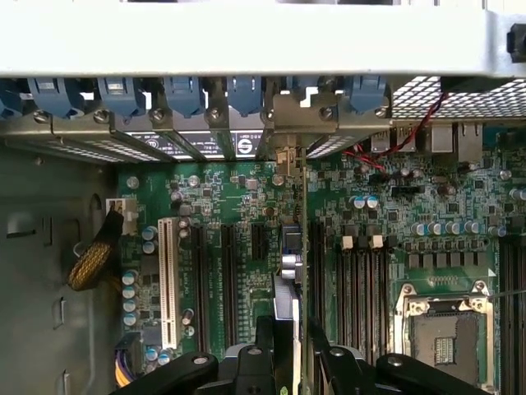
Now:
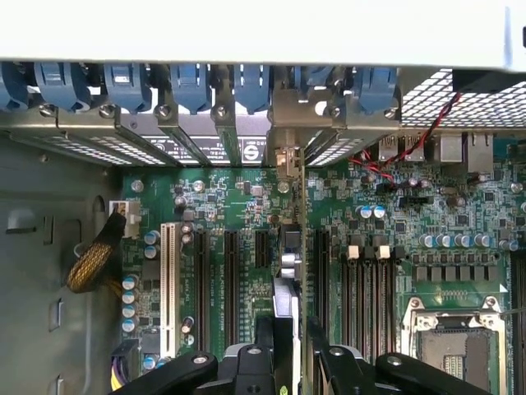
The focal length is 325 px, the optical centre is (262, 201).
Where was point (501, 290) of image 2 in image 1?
[490, 274]
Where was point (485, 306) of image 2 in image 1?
[474, 290]
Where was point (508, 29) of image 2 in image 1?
[492, 35]
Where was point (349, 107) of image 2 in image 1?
[341, 107]
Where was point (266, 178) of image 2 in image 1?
[261, 172]
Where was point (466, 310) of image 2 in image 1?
[456, 295]
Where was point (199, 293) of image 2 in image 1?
[198, 286]
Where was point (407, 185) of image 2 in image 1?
[399, 175]
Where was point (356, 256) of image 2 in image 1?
[350, 246]
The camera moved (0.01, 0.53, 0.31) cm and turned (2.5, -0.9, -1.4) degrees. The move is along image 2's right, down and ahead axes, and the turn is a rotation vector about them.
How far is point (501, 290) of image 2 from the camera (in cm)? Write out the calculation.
Match in image 1: (490, 274)
Lens distortion: small
With the camera's turn undone = (490, 274) rotated by (-2.5, 0.9, 1.4) degrees = (498, 296)
Parallax in y = 296 - 290 = 6 px, too small to triangulate
Depth ≈ 23.0 cm
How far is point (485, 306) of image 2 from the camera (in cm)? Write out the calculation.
Match in image 1: (474, 290)
Lens distortion: small
With the camera's turn undone = (474, 290) rotated by (-2.5, 0.9, 1.4) degrees = (482, 312)
Parallax in y = 312 - 306 = 6 px, too small to triangulate
Depth ≈ 22.9 cm
